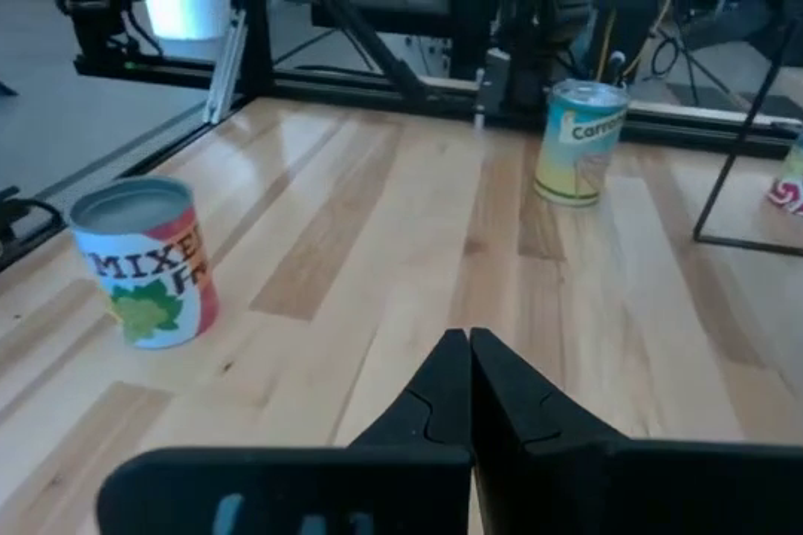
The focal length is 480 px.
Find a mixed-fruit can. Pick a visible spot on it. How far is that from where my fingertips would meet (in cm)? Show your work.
Where the fingertips would meet: at (460, 350), depth: about 10.9 cm
Mixed-fruit can: at (150, 262), depth: about 25.6 cm
Ahead = object depth - fingertip depth = 25.6 - 10.9 = 14.7 cm
Right of the fingertips: about -15.3 cm
Down from the fingertips: about -2.2 cm
Total distance = sqrt(ahead^2 + right^2 + down^2) = sqrt(14.7^2 + (-15.3)^2 + (-2.2)^2) = 21.3 cm
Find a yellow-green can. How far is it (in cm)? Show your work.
Location: (582, 141)
Edge pixels: (570, 204), (591, 80)
Span in pixels = sqrt((591 - 570)^2 + (204 - 80)^2) = 126 px
True span: about 11.6 cm
Depth = focal length * true span / span in pixels = 480 * 11.6 / 126 = 44.2 cm
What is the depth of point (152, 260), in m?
0.26
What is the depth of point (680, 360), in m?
0.31
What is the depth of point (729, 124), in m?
0.63
